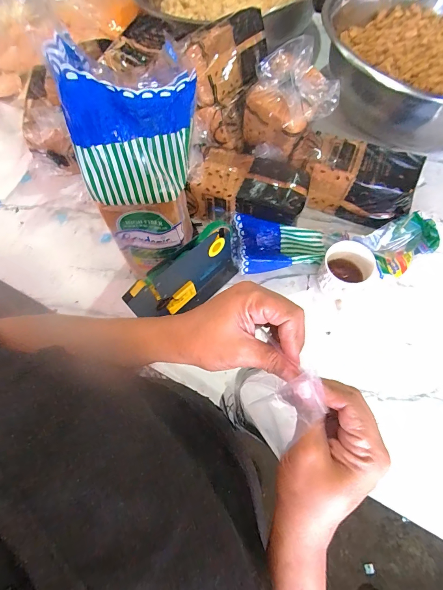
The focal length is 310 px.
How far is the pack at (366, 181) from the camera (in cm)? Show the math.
Edges: (306, 169), (413, 195)
Real span ≈ 22.5 cm
Span in pixels = √((413 - 306)² + (195 - 169)²) = 110 px
Depth = focal length × real span / span in pixels = 310 × 22.5 / 110 = 63.4 cm
